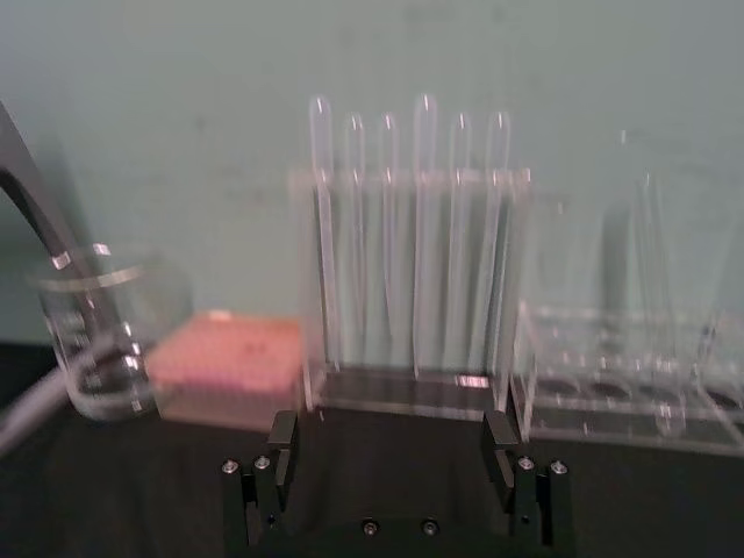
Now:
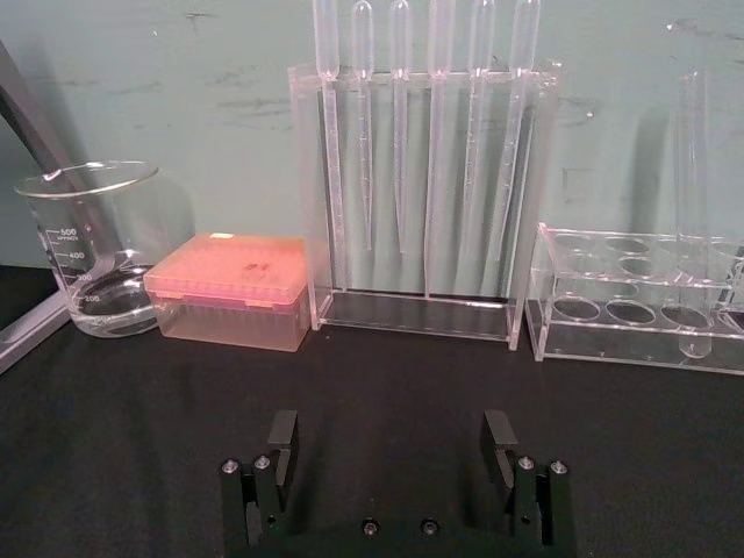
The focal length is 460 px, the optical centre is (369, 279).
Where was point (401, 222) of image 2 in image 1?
[391, 304]
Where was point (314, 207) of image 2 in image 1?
[309, 290]
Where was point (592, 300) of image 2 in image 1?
[571, 378]
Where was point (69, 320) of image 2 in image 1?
[67, 401]
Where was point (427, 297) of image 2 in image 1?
[416, 375]
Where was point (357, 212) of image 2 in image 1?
[349, 294]
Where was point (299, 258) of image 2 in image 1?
[294, 338]
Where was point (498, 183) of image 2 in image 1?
[480, 269]
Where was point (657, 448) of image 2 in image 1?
[639, 528]
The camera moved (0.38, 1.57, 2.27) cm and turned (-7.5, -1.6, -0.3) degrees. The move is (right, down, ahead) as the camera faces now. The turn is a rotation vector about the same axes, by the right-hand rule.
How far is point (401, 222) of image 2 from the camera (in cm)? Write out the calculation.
Match in image 1: (391, 304)
Lens distortion: small
Corrected for the turn = (391, 304) rotated by (7.5, 1.6, 0.3) degrees = (404, 244)
Shift in y = 244 - 222 = 22 px
Pixels from centre = 244 - 279 = -35 px
Depth = (focal length × move down - pixels from centre × move ahead) / shift = (460 × 1.57 - (-35) × 2.27) / 22 = (722.2 - (-79.45)) / 22 = 801.65 / 22 = 36.4 cm
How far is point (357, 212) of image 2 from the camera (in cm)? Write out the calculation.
Match in image 1: (349, 294)
Lens distortion: small
Corrected for the turn = (349, 294) rotated by (7.5, 1.6, 0.3) degrees = (362, 234)
Shift in y = 234 - 212 = 22 px
Pixels from centre = 234 - 279 = -45 px
Depth = (focal length × move down - pixels from centre × move ahead) / shift = (460 × 1.57 - (-45) × 2.27) / 22 = (722.2 - (-102.15)) / 22 = 824.35 / 22 = 37.5 cm
